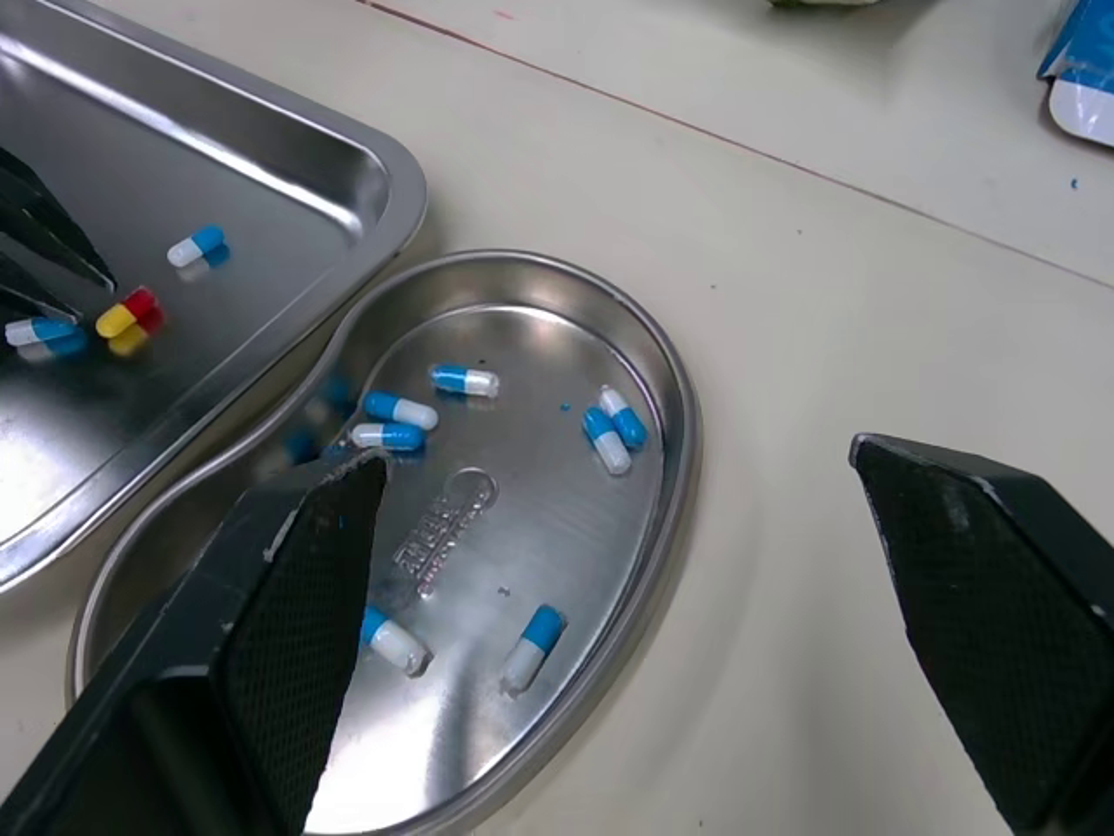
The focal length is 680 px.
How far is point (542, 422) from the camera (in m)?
0.20
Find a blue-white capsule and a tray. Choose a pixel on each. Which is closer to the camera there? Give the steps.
Blue-white capsule: pixel (380, 404), depth: about 19.9 cm
Tray: pixel (430, 749), depth: about 15.1 cm
Comparison: 15.1 < 19.9
Answer: tray
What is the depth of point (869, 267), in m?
0.24
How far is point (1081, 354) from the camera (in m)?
0.22
